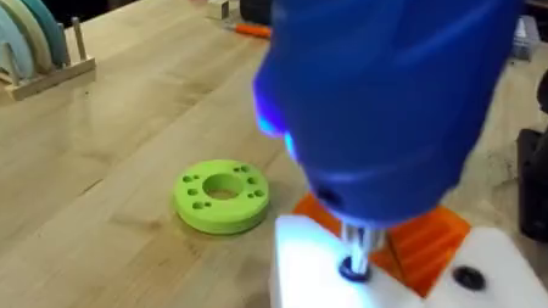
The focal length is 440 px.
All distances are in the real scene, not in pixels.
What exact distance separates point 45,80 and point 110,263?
1.069ft

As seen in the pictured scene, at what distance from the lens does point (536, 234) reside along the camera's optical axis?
41.2 centimetres

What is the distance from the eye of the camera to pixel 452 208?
17.47 inches

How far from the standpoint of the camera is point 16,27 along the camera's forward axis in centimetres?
50.5

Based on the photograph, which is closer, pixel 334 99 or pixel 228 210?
pixel 334 99

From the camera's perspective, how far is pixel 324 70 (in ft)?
0.315

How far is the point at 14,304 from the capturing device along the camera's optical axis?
12.32 inches

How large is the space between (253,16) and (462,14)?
76.9 cm

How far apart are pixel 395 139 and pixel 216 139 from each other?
0.416 m

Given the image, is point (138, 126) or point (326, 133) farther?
point (138, 126)

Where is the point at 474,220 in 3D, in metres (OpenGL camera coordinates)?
(0.191, -0.064, -0.431)

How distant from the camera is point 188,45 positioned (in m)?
0.717

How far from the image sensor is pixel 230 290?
0.340 m

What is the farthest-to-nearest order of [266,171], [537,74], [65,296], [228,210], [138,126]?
1. [537,74]
2. [138,126]
3. [266,171]
4. [228,210]
5. [65,296]

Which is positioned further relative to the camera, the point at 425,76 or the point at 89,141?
the point at 89,141

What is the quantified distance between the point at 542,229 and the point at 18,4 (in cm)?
60.5

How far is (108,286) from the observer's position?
333 millimetres

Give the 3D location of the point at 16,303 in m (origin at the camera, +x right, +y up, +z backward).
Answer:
(-0.186, -0.108, -0.313)

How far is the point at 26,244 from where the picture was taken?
35.9cm

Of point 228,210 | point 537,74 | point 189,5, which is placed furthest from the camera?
point 189,5

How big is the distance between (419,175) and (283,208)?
0.315m

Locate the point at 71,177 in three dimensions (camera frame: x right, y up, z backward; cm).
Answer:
(-20.1, -2.3, -43.2)

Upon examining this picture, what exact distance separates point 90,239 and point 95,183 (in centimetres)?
7.5
